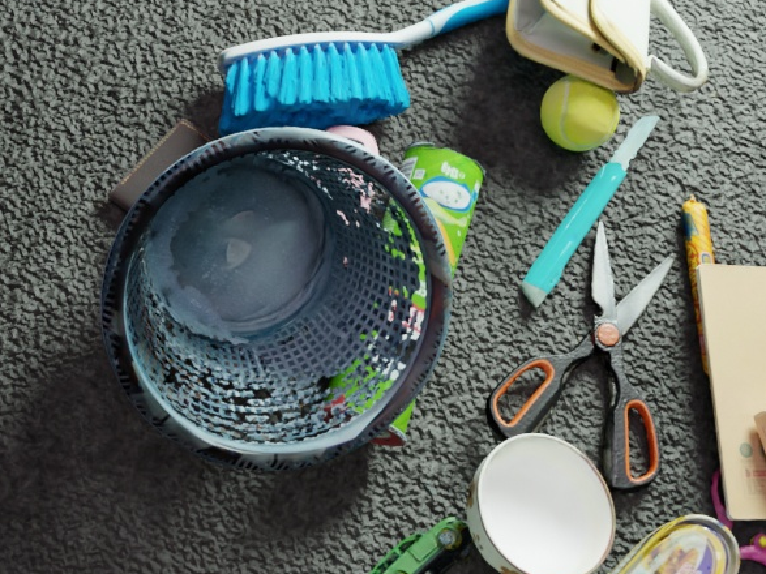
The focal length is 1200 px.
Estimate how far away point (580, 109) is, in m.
0.974
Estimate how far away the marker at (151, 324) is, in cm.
94.5
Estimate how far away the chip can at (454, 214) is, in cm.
94.1
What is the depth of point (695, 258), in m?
0.982
